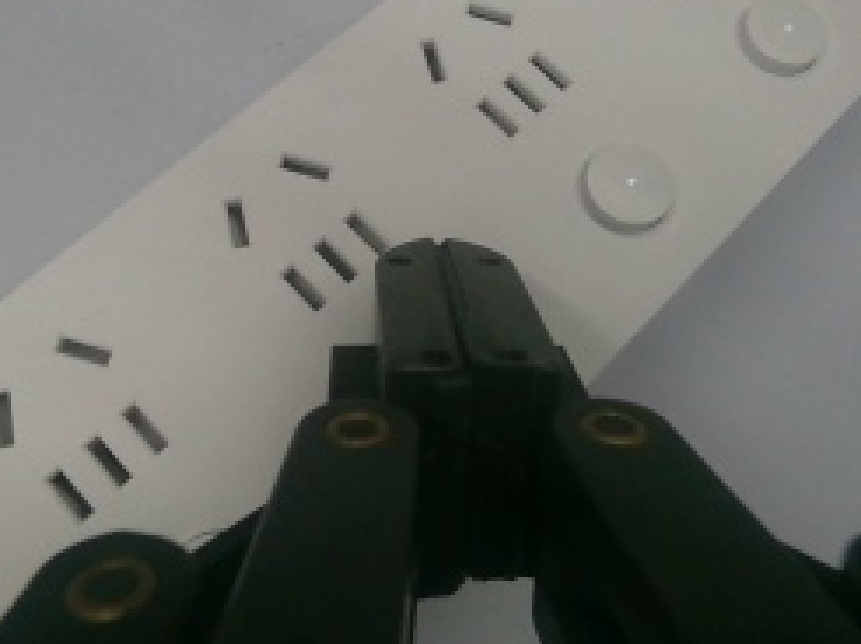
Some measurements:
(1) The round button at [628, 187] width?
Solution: Around 1.5 centimeters.
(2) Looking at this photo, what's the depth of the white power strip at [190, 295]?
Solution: Around 11.1 centimeters.
